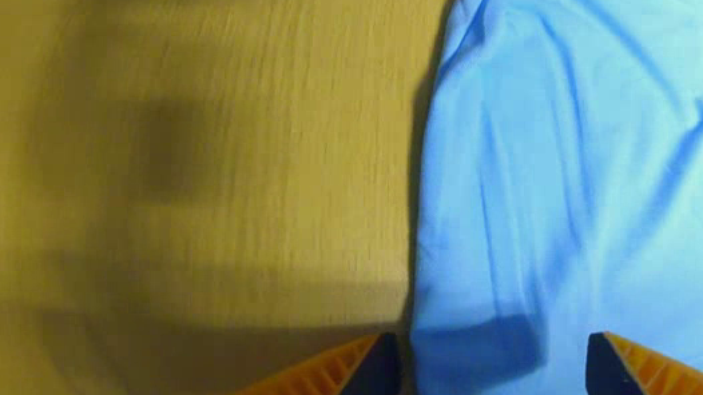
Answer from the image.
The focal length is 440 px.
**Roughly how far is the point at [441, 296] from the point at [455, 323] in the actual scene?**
around 1.2 cm

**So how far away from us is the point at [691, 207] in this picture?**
around 16.4 cm

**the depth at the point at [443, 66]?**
around 16.1 cm

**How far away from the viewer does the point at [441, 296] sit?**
around 14.6 cm

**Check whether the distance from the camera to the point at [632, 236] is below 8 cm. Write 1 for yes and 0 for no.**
0

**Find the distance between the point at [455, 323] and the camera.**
around 14.5 cm

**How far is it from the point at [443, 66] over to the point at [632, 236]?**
around 11.7 cm

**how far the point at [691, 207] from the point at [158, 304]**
around 23.9 cm

